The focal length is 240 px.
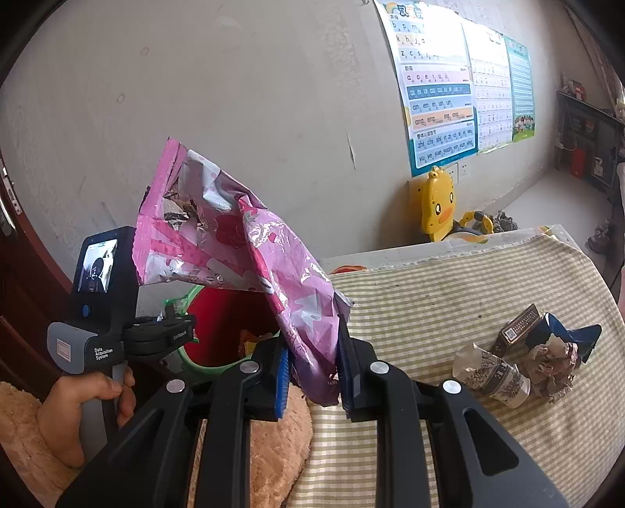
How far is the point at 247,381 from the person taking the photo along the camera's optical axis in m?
0.07

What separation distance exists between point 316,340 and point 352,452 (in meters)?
0.19

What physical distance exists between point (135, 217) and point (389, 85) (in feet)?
2.29

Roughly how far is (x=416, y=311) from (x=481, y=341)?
0.10 meters

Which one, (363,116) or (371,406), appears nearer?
(371,406)

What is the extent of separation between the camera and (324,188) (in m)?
0.59

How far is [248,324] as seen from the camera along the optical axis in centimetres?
49.3

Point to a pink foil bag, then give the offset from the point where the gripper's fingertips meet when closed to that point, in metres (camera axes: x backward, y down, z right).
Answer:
(234, 242), offset (0.023, -0.046, -0.037)

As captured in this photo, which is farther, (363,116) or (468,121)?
(468,121)

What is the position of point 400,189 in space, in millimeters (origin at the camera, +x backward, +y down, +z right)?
(-677, -227, 267)

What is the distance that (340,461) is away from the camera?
184 millimetres

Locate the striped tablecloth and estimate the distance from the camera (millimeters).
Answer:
[429, 312], 287 millimeters

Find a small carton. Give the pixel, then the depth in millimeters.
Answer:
(515, 328), 182 millimeters

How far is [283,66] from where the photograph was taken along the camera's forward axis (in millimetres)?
374

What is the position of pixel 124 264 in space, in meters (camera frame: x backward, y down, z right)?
(-0.132, 0.000, -0.133)

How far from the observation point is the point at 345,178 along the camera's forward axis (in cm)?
59.1

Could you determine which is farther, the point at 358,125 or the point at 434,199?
the point at 434,199

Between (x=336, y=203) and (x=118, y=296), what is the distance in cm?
56.6

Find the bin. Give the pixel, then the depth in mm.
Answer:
[219,324], 446 mm

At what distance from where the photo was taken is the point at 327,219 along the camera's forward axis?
0.64 meters

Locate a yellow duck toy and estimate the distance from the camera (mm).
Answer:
(439, 203), 652 mm

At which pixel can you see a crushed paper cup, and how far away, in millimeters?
(496,375), 163 millimeters

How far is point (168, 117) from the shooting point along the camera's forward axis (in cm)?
34.8
